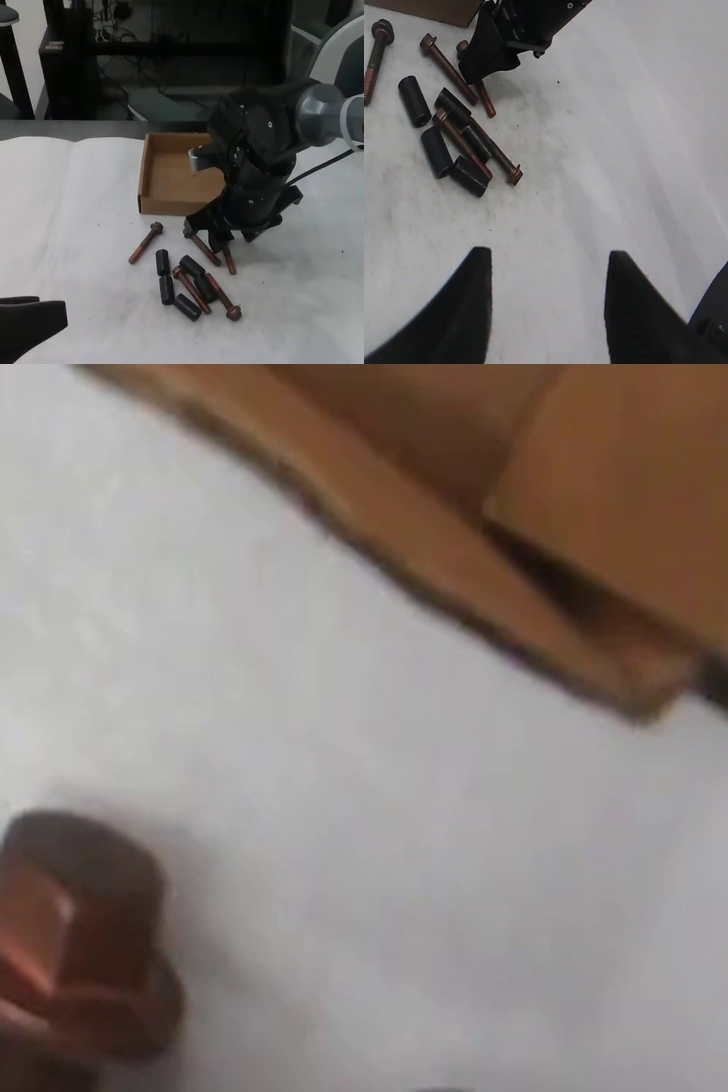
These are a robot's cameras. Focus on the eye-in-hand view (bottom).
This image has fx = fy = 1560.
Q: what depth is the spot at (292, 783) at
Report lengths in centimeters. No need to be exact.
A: 13
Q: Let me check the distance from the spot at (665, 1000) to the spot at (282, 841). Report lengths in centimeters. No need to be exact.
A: 3
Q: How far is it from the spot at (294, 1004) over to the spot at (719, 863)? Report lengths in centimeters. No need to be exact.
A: 3
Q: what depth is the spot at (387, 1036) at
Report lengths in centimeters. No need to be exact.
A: 13
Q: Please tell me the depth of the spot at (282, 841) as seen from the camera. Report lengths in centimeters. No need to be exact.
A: 13
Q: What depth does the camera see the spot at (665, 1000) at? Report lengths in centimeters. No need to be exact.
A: 13
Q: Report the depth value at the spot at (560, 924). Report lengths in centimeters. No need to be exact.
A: 13
